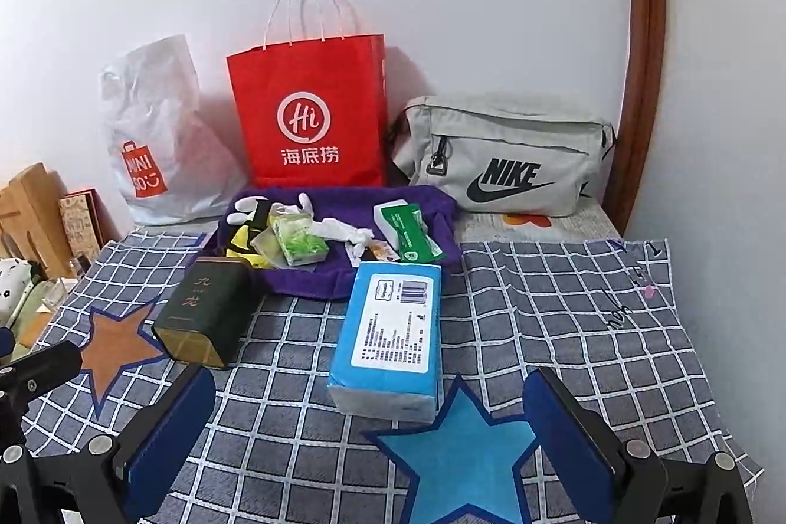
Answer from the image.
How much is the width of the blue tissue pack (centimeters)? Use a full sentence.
The blue tissue pack is approximately 9.0 centimeters in width.
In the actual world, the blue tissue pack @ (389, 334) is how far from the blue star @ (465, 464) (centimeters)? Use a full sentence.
Taking depth into account, the blue tissue pack and the blue star are 13.3 centimeters apart.
